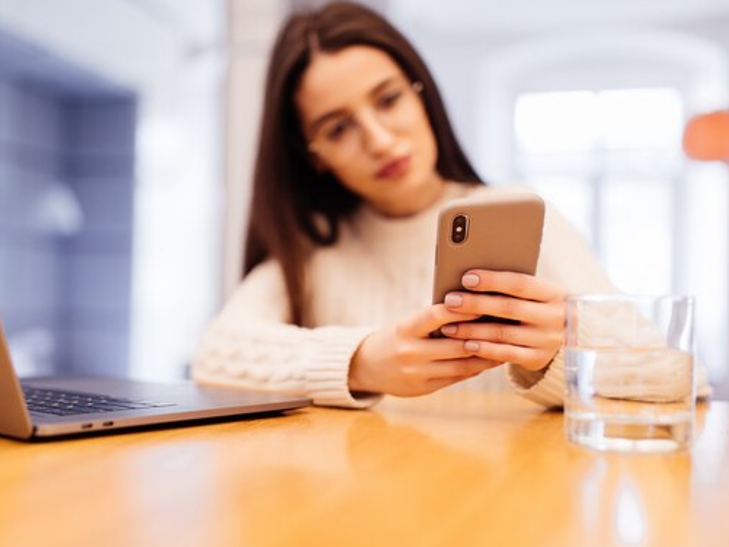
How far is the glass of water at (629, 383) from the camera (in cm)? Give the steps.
Endpoints: (629, 295), (629, 452)
Actual size ≈ 10.5 cm
Size in the image = 452 - 295 = 157 px
Focal length ≈ 830 px
Depth = focal length * actual size / size in the image = 830 * 10.5 / 157 = 55.5 cm
